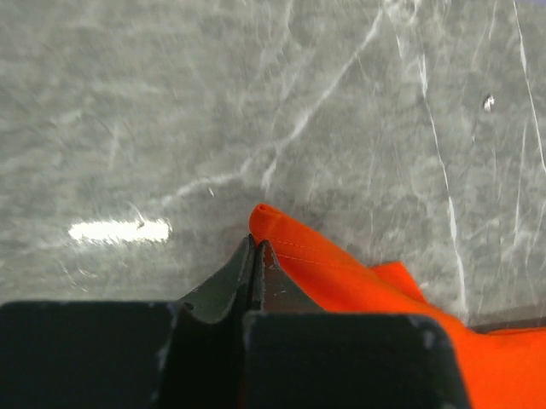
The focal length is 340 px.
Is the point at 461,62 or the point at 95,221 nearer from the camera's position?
the point at 95,221

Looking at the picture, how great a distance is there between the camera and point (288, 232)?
217 mm

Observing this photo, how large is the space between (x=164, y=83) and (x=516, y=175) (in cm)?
27.4

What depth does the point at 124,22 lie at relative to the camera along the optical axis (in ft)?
0.669

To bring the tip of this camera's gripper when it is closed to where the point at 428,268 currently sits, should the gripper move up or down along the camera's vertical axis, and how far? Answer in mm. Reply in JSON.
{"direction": "down", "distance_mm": 27}

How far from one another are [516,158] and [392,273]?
14.6 centimetres

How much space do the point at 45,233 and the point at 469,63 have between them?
12.63 inches

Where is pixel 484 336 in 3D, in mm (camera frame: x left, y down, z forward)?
(-159, 97, 248)

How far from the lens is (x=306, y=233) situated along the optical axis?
22.1 cm

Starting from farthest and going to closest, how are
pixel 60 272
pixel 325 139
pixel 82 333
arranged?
pixel 325 139 > pixel 60 272 > pixel 82 333

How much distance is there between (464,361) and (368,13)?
26.8 centimetres

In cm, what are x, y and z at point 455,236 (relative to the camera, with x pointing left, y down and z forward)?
(-13.8, 2.2, 24.8)

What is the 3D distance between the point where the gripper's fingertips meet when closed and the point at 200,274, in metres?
0.071

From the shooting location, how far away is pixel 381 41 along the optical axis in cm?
24.4

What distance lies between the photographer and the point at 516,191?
0.263 metres

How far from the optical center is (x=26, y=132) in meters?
0.188

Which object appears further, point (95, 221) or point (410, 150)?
point (410, 150)

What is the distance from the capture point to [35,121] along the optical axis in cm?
18.9

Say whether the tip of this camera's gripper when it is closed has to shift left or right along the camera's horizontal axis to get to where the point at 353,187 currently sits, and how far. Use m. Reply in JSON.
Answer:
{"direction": "right", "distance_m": 0.063}

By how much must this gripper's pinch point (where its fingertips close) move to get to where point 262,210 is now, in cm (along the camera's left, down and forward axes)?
(0.0, -1.5, 5.6)

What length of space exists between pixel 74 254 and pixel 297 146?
0.150 m

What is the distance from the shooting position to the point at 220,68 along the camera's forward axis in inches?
8.49

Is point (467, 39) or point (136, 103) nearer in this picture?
point (136, 103)

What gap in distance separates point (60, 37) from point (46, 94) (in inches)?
1.41

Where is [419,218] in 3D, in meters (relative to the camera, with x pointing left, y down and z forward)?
(-0.107, 0.009, 0.241)

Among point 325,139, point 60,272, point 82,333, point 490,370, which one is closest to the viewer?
point 82,333

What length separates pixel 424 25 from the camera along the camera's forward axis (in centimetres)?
25.4
